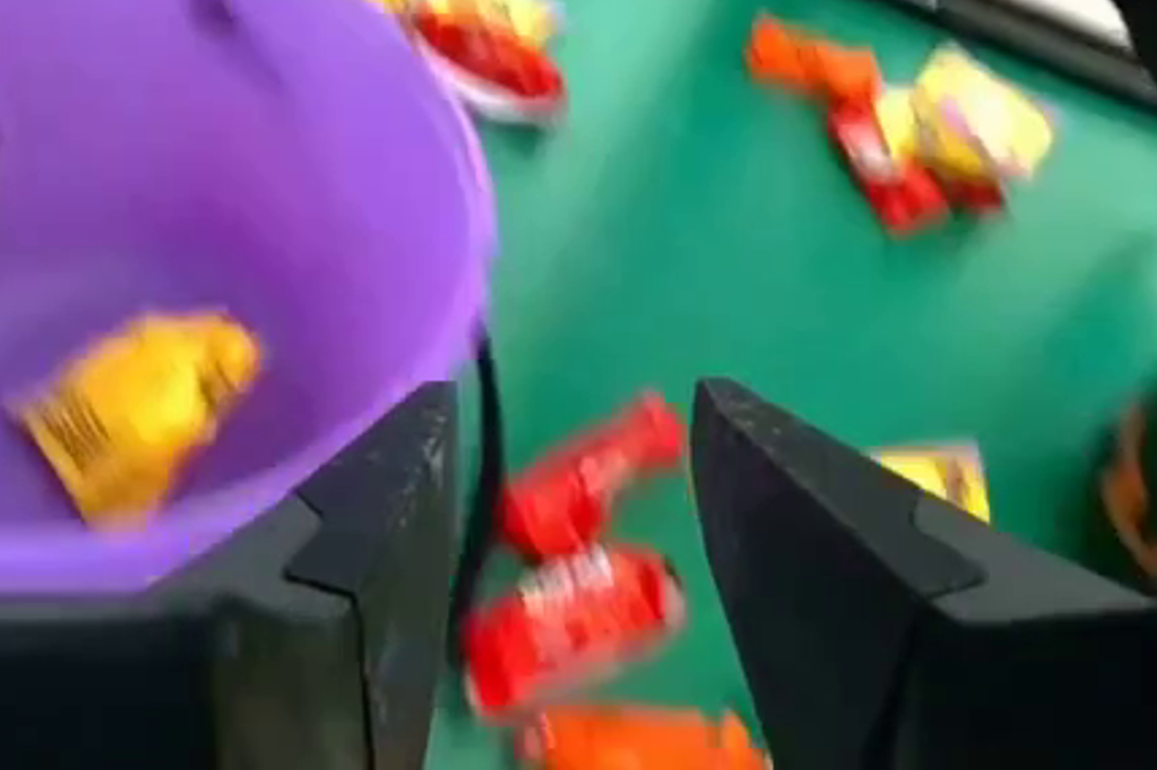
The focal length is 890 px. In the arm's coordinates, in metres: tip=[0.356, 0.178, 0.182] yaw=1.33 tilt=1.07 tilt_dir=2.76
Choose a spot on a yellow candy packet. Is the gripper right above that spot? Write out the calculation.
Yellow candy packet: pixel (141, 395)
Going straight down, the gripper lands at: (365, 749)
Offset right in the picture ≈ -0.077 m
Offset up in the picture ≈ 0.079 m
Picture right, in the arm's axes = (cos(yaw), sin(yaw)) = (cos(1.33), sin(1.33)) = (0.238, 0.971)
Picture up, in the arm's axes = (-sin(yaw), cos(yaw)) = (-0.971, 0.238)
Move = offset right × picture right + offset up × picture up = -0.077 × (0.238, 0.971) + 0.079 × (-0.971, 0.238) = (-0.095, -0.056) m
Goal = tip + move = (0.356, 0.178) + (-0.095, -0.056) = (0.261, 0.122) m
Distance to move = √((-0.095)² + (-0.056)²) = 0.110 m
Lined up (within 0.02 m)? 0.110 ≥ 0.02, so no
